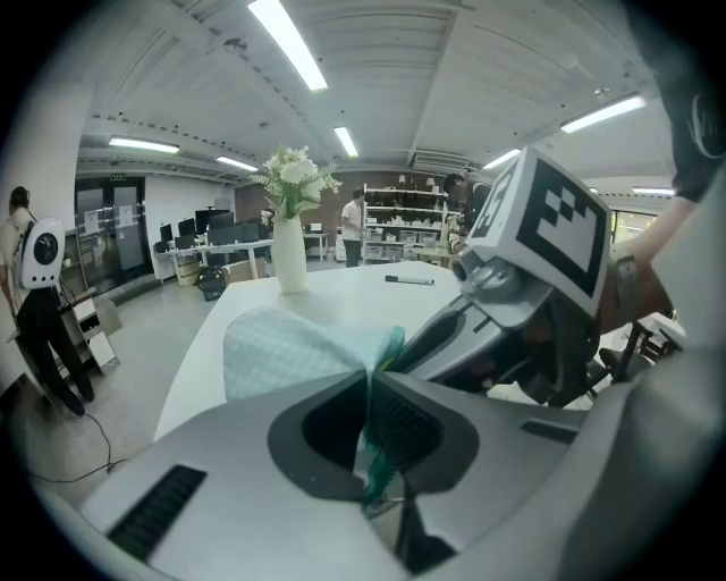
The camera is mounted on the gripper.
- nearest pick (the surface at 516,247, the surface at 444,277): the surface at 516,247
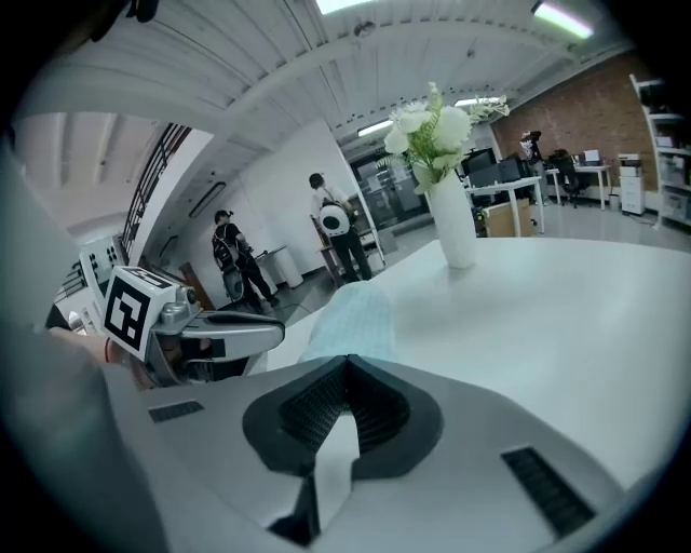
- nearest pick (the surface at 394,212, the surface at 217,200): the surface at 217,200
